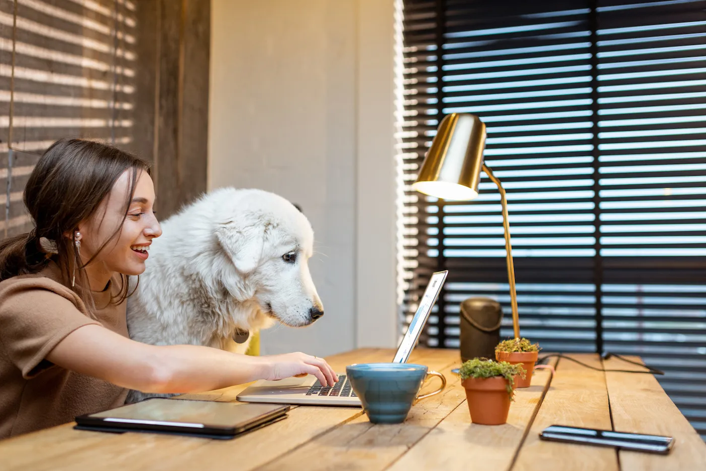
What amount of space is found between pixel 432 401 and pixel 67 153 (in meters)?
0.98

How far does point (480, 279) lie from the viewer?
9.64ft

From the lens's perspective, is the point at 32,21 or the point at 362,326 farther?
the point at 362,326

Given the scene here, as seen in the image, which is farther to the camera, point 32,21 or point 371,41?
point 371,41

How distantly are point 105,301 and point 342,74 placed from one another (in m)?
2.08

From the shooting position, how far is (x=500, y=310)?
6.46 ft

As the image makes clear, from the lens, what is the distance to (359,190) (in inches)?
120

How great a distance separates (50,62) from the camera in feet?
7.56

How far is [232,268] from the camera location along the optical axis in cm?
171

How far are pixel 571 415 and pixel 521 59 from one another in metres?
2.27

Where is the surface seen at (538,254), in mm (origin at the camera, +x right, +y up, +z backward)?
(923, -93, -2869)

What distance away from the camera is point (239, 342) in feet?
5.92

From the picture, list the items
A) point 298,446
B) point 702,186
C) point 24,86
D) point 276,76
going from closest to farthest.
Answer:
point 298,446 < point 24,86 < point 702,186 < point 276,76

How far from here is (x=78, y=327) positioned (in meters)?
1.01

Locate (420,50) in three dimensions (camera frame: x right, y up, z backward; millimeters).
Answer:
(363, 991, -3077)

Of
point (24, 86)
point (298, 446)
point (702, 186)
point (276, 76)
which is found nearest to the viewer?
point (298, 446)

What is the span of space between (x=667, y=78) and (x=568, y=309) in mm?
1200

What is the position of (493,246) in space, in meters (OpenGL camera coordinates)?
(0.71, -0.05, -2.92)

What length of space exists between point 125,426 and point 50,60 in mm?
1907

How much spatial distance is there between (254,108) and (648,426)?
274cm

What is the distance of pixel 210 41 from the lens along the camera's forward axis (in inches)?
133

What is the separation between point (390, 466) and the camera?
760 millimetres

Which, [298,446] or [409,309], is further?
[409,309]
